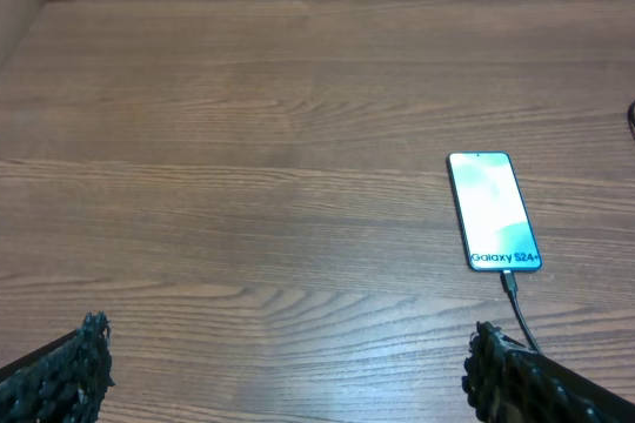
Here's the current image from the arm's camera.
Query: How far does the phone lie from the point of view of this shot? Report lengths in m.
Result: 0.431 m
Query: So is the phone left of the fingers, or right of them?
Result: right
